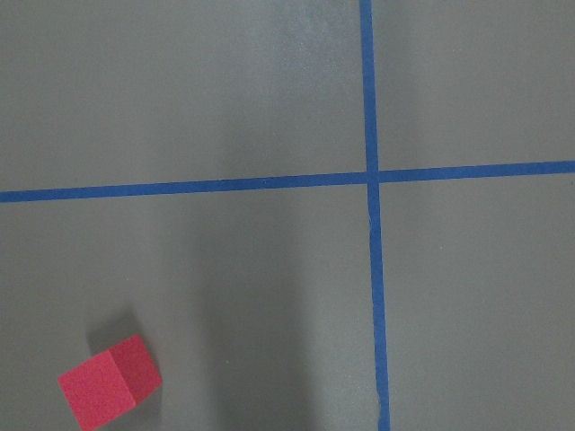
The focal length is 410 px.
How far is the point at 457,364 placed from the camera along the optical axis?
34.8 cm

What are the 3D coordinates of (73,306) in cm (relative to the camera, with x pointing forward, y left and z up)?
(38.0, 19.7, -8.5)

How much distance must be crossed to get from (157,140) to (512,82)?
12.21 inches

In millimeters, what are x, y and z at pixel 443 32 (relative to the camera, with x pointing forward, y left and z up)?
(352, -132, 154)

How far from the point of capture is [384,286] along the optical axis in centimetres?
35.5

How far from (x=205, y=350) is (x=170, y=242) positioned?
0.101 meters

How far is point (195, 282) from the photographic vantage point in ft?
1.215

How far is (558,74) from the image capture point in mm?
342

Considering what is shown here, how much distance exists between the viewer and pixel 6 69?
39.0 cm

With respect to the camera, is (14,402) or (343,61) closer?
(343,61)

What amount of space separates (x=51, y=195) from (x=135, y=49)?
0.155 metres

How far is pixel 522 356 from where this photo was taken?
1.127 feet

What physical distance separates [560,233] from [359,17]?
24.9cm

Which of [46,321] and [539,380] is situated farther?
[46,321]

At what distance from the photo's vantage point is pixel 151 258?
374mm

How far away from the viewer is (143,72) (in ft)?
1.235

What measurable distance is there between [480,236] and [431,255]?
0.043 m

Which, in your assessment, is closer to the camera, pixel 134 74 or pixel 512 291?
pixel 512 291

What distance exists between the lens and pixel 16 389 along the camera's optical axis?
0.384m

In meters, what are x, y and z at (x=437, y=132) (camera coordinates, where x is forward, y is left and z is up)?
(0.351, -0.127, 0.069)

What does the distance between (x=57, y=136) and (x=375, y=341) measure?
13.46 inches
